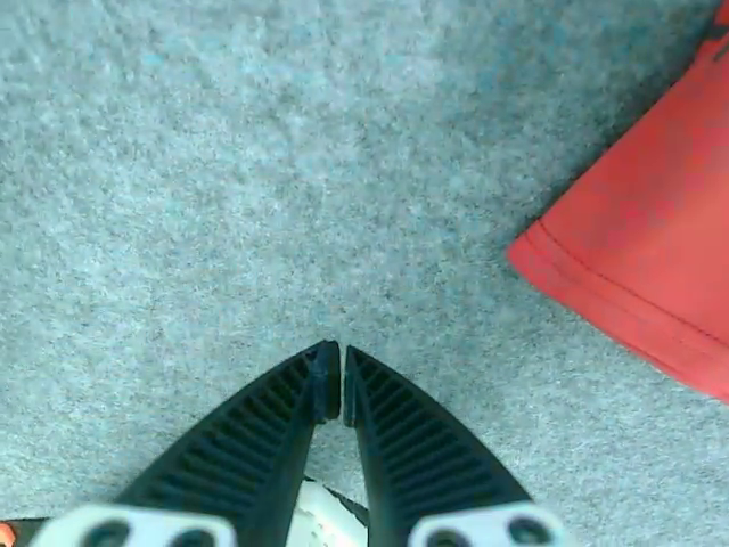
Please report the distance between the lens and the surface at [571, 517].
About 26.6 cm.
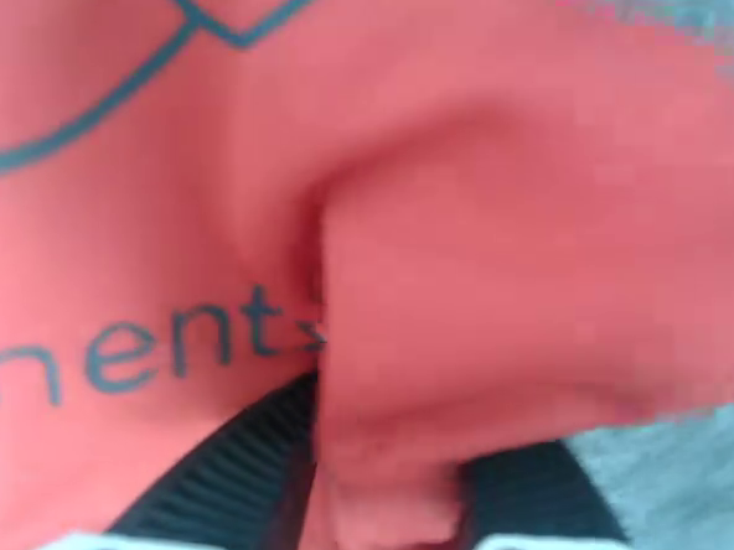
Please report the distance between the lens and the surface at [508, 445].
About 10.2 cm.
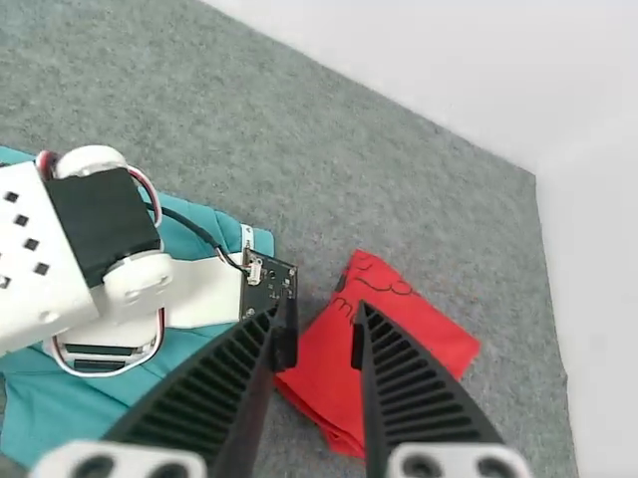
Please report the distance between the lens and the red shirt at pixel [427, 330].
About 42.2 cm.
